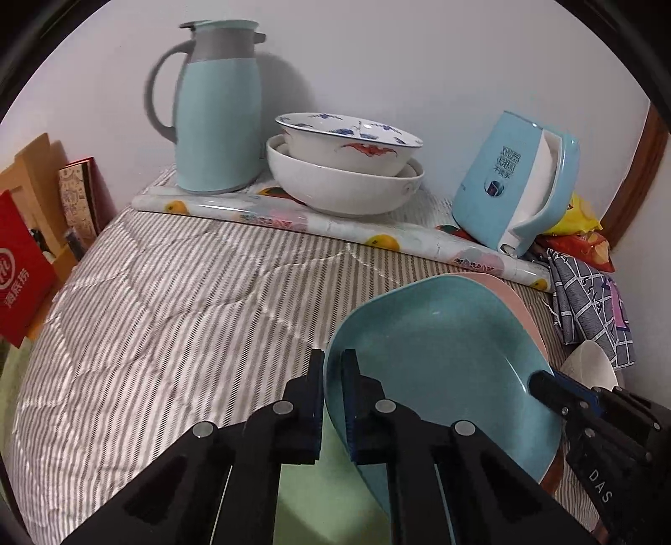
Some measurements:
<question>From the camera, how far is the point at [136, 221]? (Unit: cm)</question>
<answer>Roughly 25.7 centimetres.</answer>
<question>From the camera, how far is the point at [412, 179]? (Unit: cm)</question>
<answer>Roughly 23.8 centimetres.</answer>
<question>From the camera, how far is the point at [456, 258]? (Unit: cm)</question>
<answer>Roughly 27.1 centimetres.</answer>
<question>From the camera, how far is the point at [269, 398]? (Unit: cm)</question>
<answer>Roughly 17.0 centimetres.</answer>
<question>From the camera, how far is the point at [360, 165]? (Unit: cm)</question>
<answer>Roughly 22.8 centimetres.</answer>
